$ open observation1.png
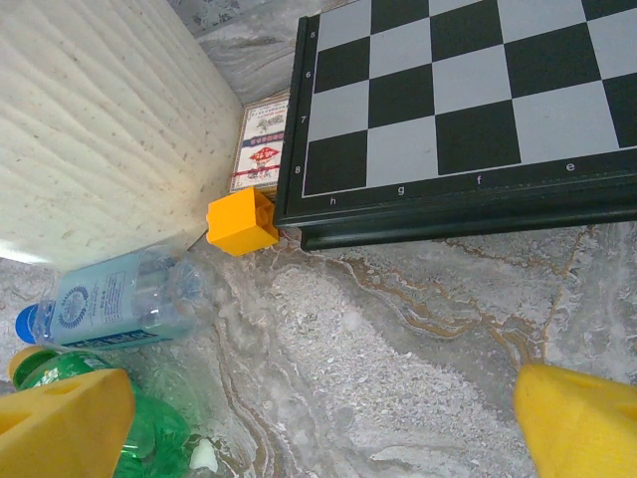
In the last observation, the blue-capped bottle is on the left.
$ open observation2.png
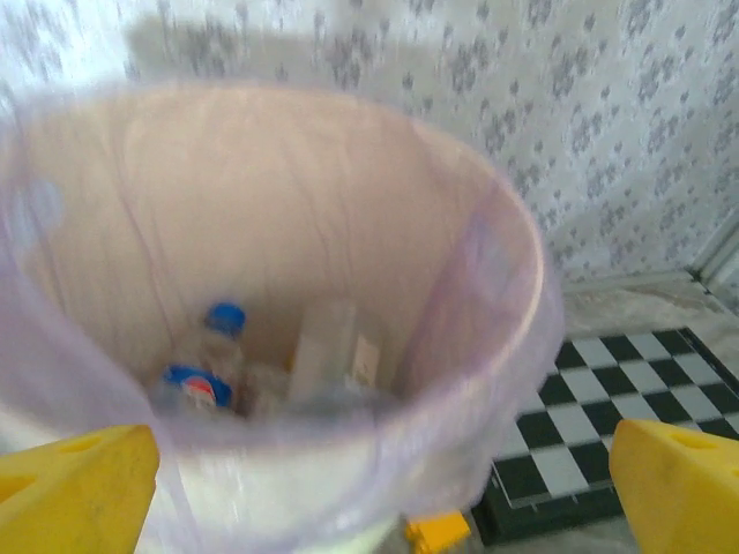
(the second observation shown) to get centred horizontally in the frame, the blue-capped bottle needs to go right.
